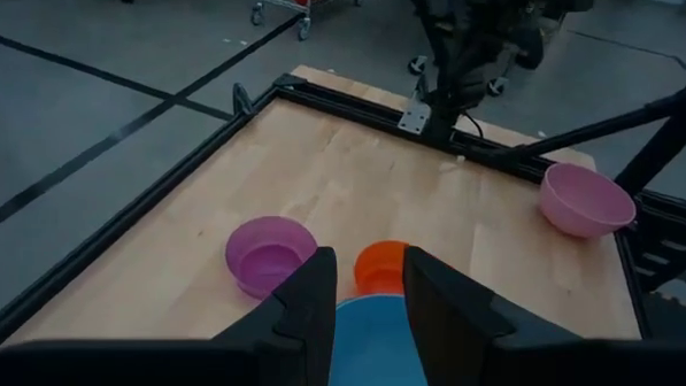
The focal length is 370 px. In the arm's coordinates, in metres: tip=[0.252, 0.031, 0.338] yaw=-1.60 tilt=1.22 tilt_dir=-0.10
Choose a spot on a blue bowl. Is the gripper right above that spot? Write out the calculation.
Blue bowl: pixel (377, 375)
Spot straight below the gripper: below the image
Error right in the image ≈ 0.086 m
Error up in the image ≈ 0.107 m
Image right, in the arm's axes = (cos(yaw), sin(yaw)) = (cos(-1.60), sin(-1.60)) = (-0.029, -1.000)
Image up, in the arm's axes = (-sin(yaw), cos(yaw)) = (1.000, -0.029)
Move = error right × image right + error up × image up = 0.086 × (-0.029, -1.000) + 0.107 × (1.000, -0.029) = (0.105, -0.089) m
Goal = tip + move = (0.252, 0.031) + (0.105, -0.089) = (0.357, -0.058) m
Length of the move = √(0.105² + (-0.089)²) = 0.138 m
Lined up (within 0.02 m)? 0.138 ≥ 0.02, so no
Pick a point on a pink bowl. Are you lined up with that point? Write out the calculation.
Pink bowl: pixel (270, 246)
Spot straight below the gripper: below the image
Error right in the image ≈ -0.049 m
Error up in the image ≈ 0.287 m
Image right, in the arm's axes = (cos(yaw), sin(yaw)) = (cos(-1.60), sin(-1.60)) = (-0.029, -1.000)
Image up, in the arm's axes = (-sin(yaw), cos(yaw)) = (1.000, -0.029)
Move = error right × image right + error up × image up = -0.049 × (-0.029, -1.000) + 0.287 × (1.000, -0.029) = (0.288, 0.041) m
Goal = tip + move = (0.252, 0.031) + (0.288, 0.041) = (0.540, 0.072) m
Length of the move = √(0.288² + 0.041²) = 0.291 m
Lined up (within 0.02 m)? 0.291 ≥ 0.02, so no
